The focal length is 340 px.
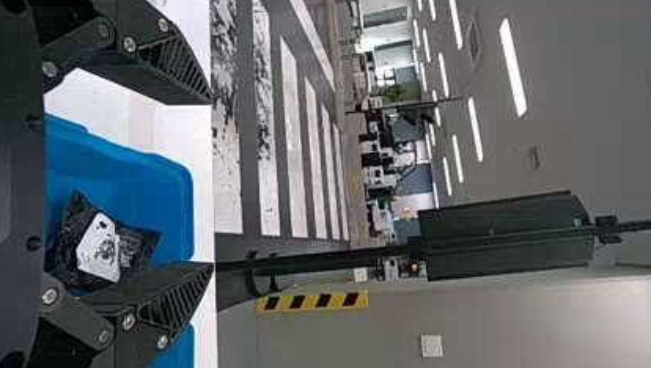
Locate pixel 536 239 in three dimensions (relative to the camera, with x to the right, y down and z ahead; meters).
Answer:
(0.908, 0.240, 1.446)

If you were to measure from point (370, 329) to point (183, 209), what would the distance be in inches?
81.51

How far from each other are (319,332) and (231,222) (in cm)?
94.9

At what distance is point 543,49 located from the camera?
350.8cm

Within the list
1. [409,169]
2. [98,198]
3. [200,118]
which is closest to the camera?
[98,198]

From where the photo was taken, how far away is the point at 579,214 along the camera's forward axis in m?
1.471

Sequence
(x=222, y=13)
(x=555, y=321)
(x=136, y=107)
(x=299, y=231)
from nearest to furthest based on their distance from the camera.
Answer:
(x=136, y=107) < (x=555, y=321) < (x=222, y=13) < (x=299, y=231)

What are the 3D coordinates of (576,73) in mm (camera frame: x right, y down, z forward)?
(2212, -980, 2943)

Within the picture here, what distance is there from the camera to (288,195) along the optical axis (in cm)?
345.5

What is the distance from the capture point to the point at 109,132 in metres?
0.436

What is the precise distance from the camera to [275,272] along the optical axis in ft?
8.167

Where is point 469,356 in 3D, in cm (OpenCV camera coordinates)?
(88.4, 105.9, 208.0)

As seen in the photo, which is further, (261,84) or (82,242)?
(261,84)

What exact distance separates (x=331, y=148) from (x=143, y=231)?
559.1 centimetres

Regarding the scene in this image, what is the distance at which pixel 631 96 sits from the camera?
2.306 metres

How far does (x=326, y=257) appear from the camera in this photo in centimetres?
163.5

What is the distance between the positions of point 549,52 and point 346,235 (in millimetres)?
4301

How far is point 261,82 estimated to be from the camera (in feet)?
10.179

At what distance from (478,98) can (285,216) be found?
478.3 centimetres

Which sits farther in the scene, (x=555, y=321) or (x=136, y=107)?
(x=555, y=321)

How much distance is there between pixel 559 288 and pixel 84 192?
7.997ft

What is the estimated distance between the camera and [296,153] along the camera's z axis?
3.866 metres

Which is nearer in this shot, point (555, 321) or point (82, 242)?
point (82, 242)
